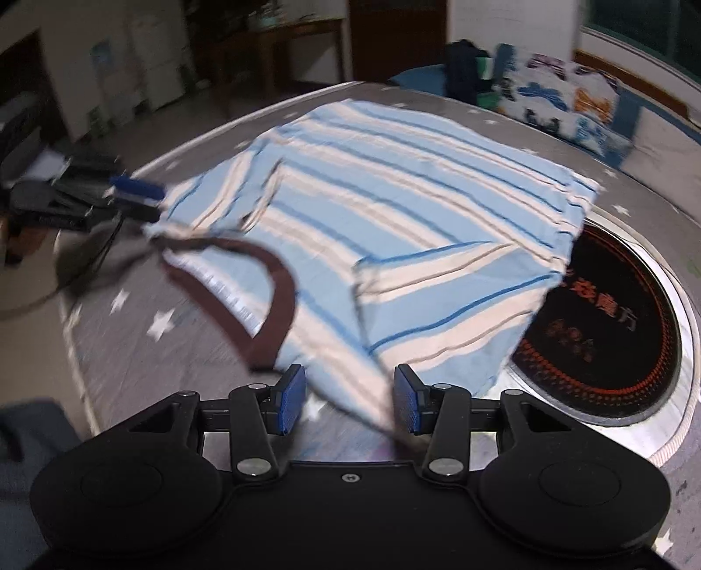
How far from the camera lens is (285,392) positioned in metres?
0.101

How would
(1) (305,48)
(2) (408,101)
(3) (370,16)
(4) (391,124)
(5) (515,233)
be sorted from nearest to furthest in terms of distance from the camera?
(5) (515,233)
(4) (391,124)
(2) (408,101)
(3) (370,16)
(1) (305,48)

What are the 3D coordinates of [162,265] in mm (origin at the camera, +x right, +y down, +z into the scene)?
(-187, -28, 286)

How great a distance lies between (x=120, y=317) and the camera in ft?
0.803

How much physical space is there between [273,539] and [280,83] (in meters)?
3.581

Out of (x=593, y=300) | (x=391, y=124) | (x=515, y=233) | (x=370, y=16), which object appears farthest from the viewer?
(x=370, y=16)

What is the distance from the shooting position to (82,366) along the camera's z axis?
0.211m

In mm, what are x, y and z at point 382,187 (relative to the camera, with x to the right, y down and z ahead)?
(32, -112, 332)

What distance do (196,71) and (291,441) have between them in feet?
16.430

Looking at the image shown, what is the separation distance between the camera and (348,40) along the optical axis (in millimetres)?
2060

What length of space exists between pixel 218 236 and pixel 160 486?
0.914 ft

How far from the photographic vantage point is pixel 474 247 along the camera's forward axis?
27.2cm

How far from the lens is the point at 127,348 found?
223 millimetres

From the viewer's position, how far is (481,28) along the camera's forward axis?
1400 millimetres

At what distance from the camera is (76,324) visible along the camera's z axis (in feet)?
0.792

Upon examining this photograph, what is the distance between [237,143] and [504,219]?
1.319 feet

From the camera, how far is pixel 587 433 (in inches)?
2.29

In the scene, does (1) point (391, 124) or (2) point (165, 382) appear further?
(1) point (391, 124)

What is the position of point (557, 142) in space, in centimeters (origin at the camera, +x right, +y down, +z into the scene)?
(35.6, -26.0, 44.3)

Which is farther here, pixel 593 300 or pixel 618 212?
pixel 618 212

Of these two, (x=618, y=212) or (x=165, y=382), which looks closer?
(x=165, y=382)

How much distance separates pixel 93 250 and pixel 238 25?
4724 millimetres

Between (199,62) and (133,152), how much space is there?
2.117 m
